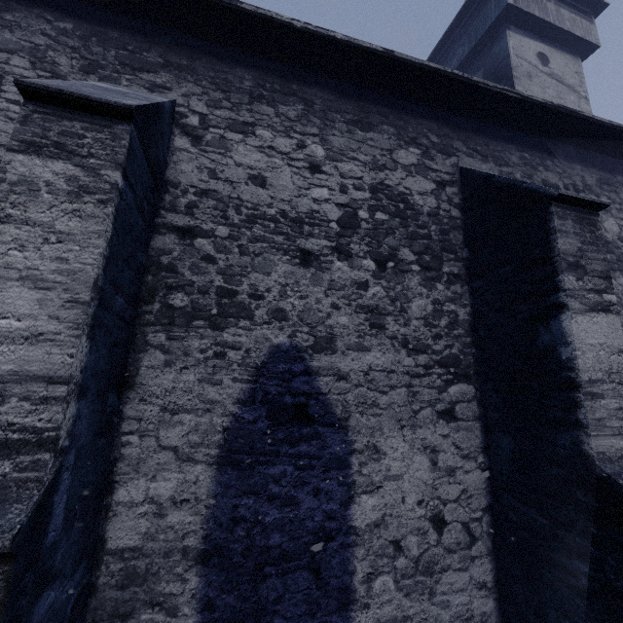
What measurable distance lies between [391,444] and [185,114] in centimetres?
411

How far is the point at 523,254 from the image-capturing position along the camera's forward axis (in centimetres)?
325

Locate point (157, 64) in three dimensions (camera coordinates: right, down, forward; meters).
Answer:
(-1.68, -2.69, 3.40)

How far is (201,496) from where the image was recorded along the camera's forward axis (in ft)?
8.61

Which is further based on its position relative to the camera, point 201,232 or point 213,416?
point 201,232

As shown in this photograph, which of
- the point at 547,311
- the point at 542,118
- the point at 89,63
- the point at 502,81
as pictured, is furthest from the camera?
the point at 502,81

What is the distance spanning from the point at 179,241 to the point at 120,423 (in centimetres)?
170

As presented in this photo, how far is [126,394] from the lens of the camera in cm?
264

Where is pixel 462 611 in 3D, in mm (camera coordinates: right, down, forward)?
(1457, 2890, 2998)

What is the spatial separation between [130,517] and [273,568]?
125cm

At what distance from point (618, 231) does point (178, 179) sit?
6487 mm

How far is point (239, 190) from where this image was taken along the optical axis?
334 centimetres

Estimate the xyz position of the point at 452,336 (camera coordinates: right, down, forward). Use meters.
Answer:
(1.65, 0.29, 3.66)

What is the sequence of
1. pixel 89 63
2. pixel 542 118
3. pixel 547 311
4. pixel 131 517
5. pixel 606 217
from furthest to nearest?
pixel 606 217 > pixel 542 118 > pixel 89 63 > pixel 547 311 > pixel 131 517

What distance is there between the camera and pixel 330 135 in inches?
151

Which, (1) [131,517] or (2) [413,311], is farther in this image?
(2) [413,311]

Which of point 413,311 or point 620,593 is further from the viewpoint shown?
point 413,311

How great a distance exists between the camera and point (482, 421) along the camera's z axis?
3518 millimetres

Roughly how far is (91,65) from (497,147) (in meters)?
5.22

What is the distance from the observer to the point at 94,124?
2109 mm

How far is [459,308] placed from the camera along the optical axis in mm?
3781

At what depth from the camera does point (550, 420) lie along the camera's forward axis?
2830mm

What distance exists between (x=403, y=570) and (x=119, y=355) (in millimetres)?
3205
